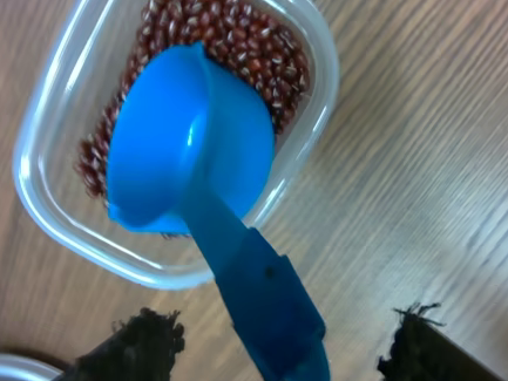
the bowl seen at (x=75, y=77) gripper-relative location (mm): 97 left, then 47 up, then 106 forward
